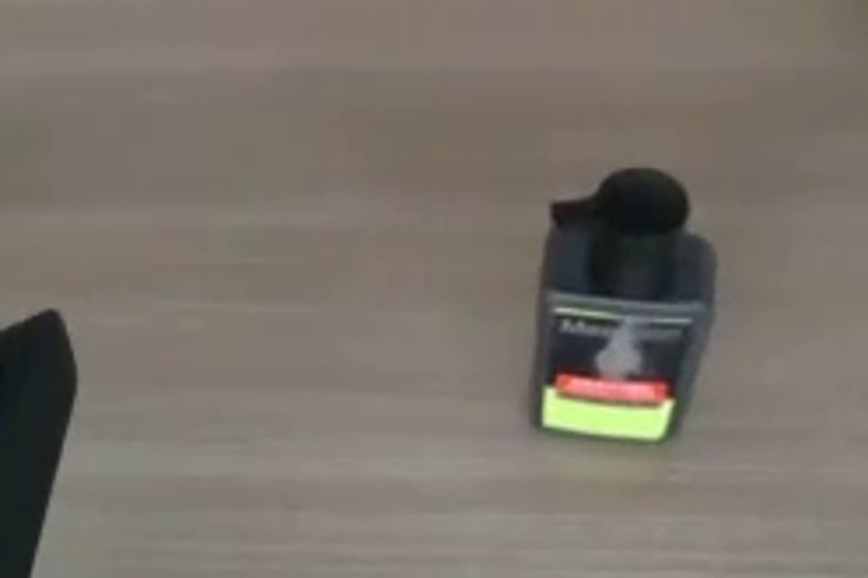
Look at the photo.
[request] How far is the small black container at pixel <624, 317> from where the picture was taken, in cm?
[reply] 39.9 centimetres, roughly.
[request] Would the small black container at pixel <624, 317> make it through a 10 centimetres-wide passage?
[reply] yes
